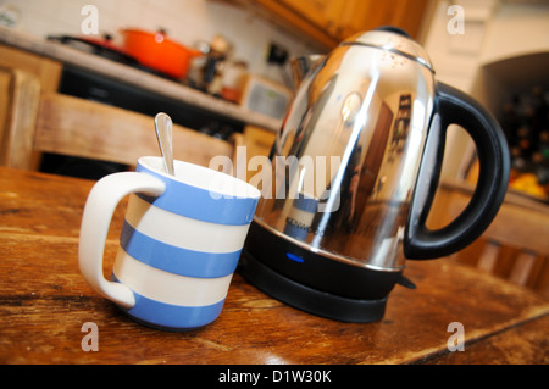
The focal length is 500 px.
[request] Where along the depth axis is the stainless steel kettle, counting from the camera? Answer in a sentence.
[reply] I'd estimate 42.2 centimetres.
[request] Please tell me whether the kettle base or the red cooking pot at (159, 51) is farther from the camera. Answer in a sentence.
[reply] The red cooking pot sits farther back.
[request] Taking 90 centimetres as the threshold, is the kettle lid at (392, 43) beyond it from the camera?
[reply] no
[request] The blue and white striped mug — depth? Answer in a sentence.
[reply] It's roughly 31.4 centimetres from the lens.
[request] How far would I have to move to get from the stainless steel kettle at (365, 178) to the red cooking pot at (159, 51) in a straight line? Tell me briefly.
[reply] approx 122.1 centimetres
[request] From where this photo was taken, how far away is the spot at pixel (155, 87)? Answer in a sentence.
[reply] It's about 134.1 centimetres away.
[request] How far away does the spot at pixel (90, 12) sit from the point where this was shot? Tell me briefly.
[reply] Somewhere near 169.8 centimetres.
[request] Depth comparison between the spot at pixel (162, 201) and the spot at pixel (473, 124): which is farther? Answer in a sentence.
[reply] The spot at pixel (473, 124) is the more distant one.
